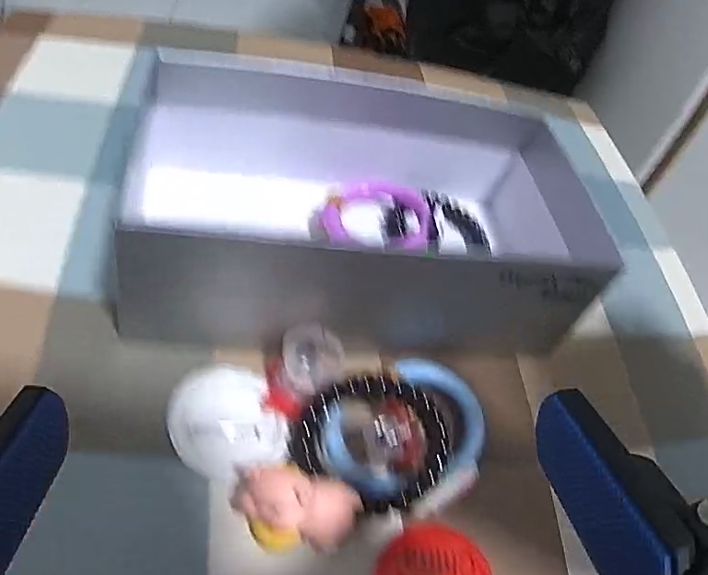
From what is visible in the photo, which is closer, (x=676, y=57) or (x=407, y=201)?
(x=407, y=201)

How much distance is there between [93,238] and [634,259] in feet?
0.947

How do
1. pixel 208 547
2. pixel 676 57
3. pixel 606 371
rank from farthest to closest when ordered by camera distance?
pixel 676 57
pixel 606 371
pixel 208 547

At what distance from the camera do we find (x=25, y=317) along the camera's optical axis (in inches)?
7.24

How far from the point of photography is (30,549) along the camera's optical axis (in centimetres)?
13.8

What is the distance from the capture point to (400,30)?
45.80 inches

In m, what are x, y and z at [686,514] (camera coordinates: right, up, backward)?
(0.050, -0.034, -0.069)

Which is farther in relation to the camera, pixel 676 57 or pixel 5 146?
pixel 676 57

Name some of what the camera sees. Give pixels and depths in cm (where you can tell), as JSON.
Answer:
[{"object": "white disc", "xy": [218, 421], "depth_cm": 18.3}, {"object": "purple bracelet", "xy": [373, 210]}, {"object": "black bead bracelet", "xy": [463, 224]}, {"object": "blue ring", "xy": [471, 413]}, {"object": "checkered table", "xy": [5, 200], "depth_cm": 21.1}, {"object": "grey open box", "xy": [355, 289], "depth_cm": 18.4}]

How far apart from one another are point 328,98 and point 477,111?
0.229 feet

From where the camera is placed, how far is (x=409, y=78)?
1.189ft

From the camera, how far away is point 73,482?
0.156m

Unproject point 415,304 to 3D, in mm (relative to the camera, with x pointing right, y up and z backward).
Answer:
(21, -6, -196)

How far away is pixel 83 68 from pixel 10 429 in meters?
0.267

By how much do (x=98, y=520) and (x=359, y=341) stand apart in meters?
0.112

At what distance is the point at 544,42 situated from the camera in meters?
0.502

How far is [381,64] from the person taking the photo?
36.6 cm

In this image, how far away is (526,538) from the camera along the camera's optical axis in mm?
188
